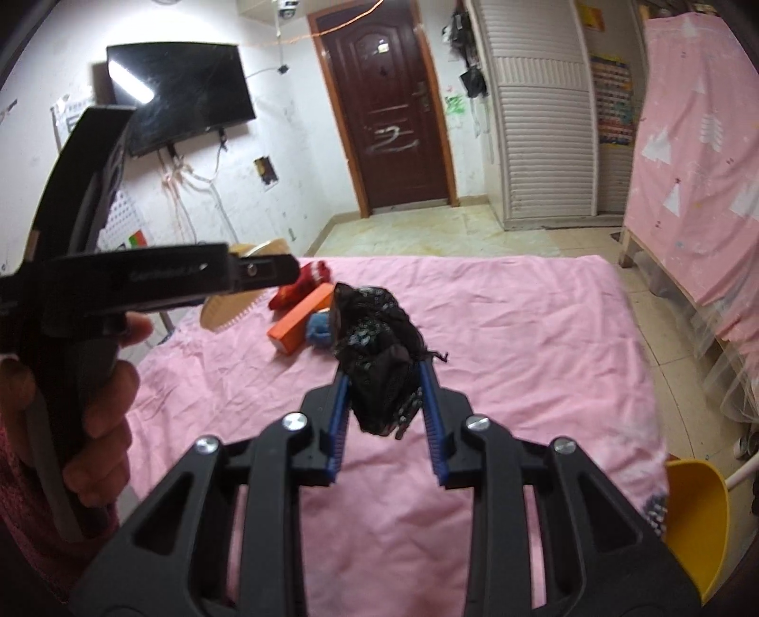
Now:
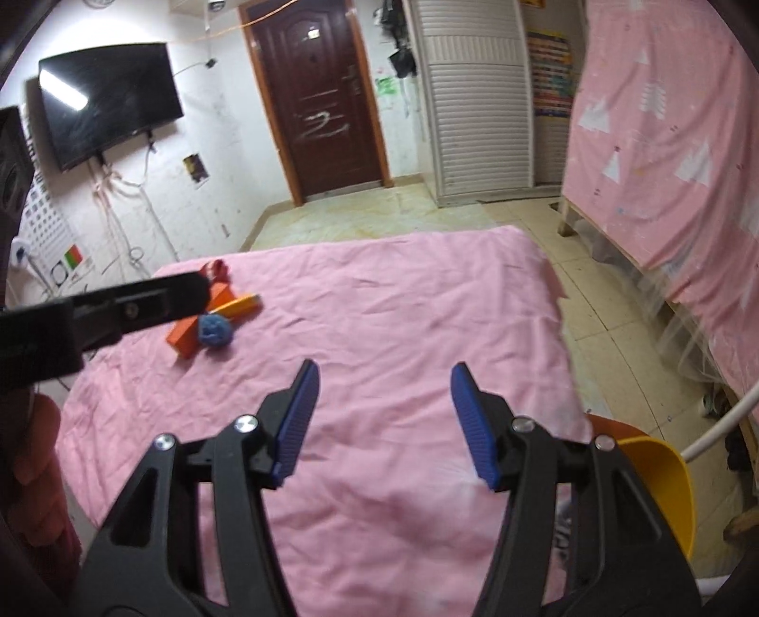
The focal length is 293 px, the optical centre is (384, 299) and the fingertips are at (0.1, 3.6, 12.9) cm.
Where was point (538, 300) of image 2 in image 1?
[629, 326]
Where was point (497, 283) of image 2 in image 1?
[598, 308]
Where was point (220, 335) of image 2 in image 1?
[331, 335]
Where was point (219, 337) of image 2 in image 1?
[331, 337]
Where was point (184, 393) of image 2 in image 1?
[287, 389]
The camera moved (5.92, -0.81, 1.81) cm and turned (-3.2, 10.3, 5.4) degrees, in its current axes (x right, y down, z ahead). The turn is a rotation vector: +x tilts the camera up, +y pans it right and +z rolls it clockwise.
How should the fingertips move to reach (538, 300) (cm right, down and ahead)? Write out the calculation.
Same point in image 1: (629, 326)
Lens distortion: too large to triangulate
Depth by eye ≈ 21.1 cm
Right of the camera ≈ 12.3 cm
Down from the camera ≈ 0.1 cm
From the fingertips = (right, down, depth) - fingertips = (12.3, 0.1, 21.1) - (0.1, 3.6, 12.9) = (12.2, -3.5, 8.2) cm
Is that point where the fingertips would close? no
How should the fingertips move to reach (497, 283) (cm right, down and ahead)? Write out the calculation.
Same point in image 1: (598, 308)
Lens distortion: too large to triangulate
Depth by eye ≈ 22.6 cm
Right of the camera ≈ 9.2 cm
Down from the camera ≈ -1.3 cm
From the fingertips = (right, down, depth) - fingertips = (9.2, -1.3, 22.6) - (0.1, 3.6, 12.9) = (9.1, -4.9, 9.7) cm
Is that point where the fingertips would close? no
